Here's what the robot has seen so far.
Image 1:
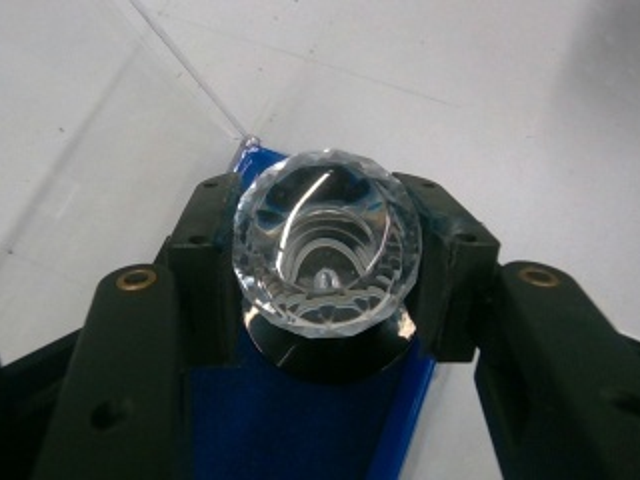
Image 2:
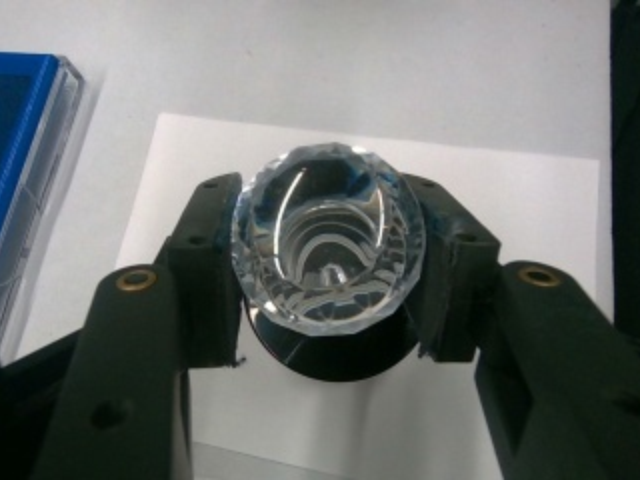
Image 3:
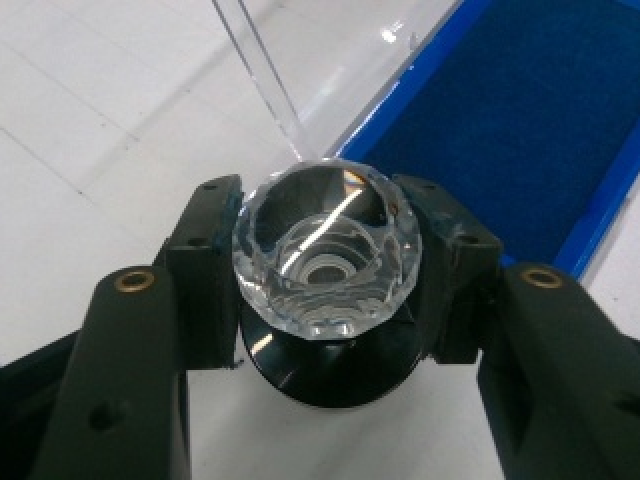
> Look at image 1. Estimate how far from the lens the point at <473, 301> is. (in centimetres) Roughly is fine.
Approximately 9 cm.
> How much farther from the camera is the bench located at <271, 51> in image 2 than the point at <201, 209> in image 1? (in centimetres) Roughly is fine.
7 cm.
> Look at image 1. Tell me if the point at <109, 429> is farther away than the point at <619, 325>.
No.
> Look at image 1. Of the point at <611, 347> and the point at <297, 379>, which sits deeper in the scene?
The point at <297, 379>.
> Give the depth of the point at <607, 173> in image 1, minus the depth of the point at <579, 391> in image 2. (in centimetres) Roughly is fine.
11 cm.
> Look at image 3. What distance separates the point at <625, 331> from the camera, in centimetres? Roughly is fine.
Approximately 14 cm.
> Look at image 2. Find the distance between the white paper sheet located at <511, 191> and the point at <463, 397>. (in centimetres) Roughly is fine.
Approximately 6 cm.
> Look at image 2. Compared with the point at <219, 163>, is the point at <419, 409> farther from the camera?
No.
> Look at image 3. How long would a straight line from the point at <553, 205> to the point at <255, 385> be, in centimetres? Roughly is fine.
Approximately 11 cm.
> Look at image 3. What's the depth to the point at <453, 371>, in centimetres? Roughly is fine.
Approximately 14 cm.
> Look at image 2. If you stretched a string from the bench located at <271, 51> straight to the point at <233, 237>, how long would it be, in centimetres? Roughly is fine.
Approximately 10 cm.
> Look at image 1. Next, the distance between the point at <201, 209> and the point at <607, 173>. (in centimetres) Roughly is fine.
Approximately 15 cm.
